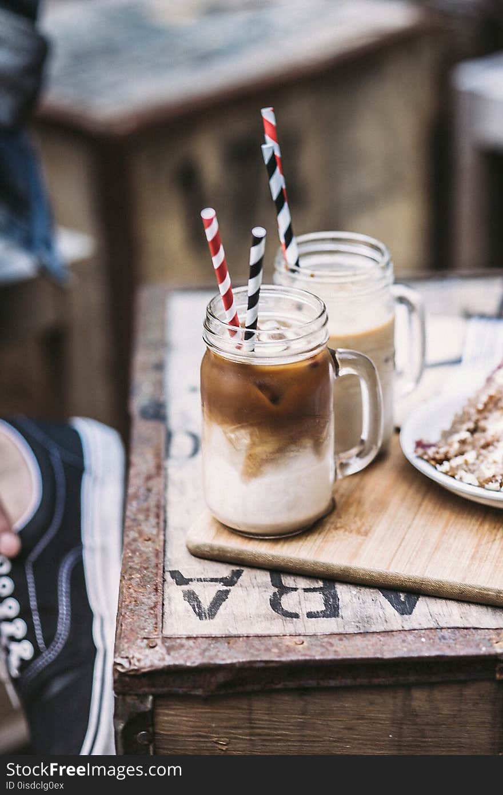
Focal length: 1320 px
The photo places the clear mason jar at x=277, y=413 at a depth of 0.750 metres.
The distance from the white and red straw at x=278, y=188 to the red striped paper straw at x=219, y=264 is 0.068 metres.
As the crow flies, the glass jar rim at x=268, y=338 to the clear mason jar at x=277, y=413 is 0.047 metres.
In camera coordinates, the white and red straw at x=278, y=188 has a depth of 0.779 metres.
